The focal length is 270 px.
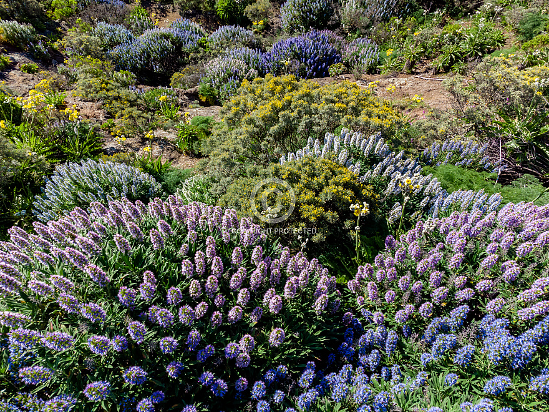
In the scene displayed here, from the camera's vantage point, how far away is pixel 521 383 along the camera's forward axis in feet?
8.28

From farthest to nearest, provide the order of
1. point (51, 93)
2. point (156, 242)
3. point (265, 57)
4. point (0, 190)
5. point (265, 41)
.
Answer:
point (265, 41)
point (265, 57)
point (51, 93)
point (0, 190)
point (156, 242)

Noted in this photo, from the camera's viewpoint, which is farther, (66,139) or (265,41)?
(265,41)

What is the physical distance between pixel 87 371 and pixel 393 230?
15.0ft

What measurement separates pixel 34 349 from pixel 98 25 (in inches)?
703

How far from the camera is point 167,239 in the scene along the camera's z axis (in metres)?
3.43

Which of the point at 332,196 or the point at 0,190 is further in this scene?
the point at 0,190

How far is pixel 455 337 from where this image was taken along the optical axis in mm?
2713

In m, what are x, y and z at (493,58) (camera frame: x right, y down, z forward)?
(6.16, -4.15, 7.48)

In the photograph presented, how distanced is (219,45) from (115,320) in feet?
47.8

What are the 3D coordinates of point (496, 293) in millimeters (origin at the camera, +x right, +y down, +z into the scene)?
(2644, 1038, 3170)

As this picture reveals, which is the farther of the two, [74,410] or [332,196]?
[332,196]

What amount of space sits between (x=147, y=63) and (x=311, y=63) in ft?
26.1

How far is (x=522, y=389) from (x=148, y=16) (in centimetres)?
2306

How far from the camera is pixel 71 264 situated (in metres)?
3.12

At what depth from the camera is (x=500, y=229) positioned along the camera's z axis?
11.4 feet

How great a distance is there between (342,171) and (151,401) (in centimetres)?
406

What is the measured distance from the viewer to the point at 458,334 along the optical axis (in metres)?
2.95

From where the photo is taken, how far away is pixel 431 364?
2.88 m

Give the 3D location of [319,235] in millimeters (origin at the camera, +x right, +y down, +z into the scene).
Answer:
(713, 457, 4191)

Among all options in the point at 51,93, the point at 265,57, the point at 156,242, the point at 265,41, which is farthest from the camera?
the point at 265,41

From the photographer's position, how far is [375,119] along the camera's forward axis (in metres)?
5.56

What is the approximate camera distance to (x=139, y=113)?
8.32m
